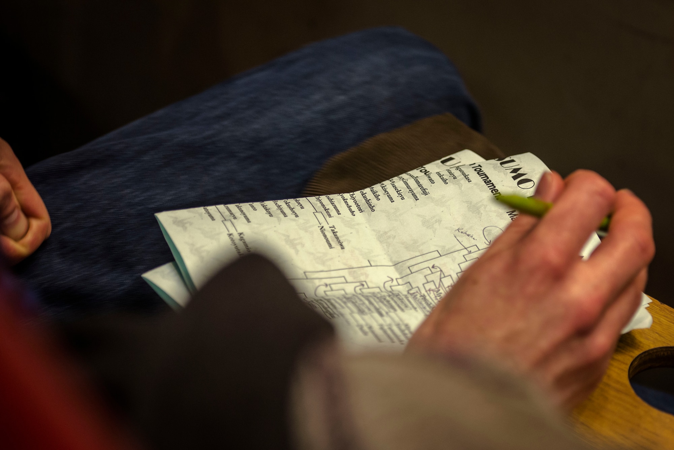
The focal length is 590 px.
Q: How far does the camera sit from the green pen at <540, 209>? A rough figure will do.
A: 317mm
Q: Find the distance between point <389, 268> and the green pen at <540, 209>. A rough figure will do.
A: 109mm
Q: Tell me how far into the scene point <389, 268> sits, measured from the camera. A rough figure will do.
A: 387mm
